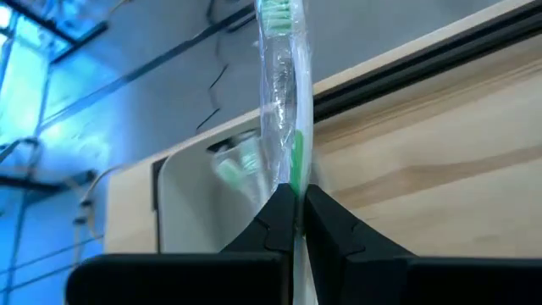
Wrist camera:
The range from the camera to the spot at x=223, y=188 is 0.29 metres.
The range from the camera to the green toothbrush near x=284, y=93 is 0.11 metres.
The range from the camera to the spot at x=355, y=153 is 0.26 metres.
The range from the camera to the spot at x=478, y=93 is 0.23 metres.
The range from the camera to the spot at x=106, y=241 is 0.36 metres.
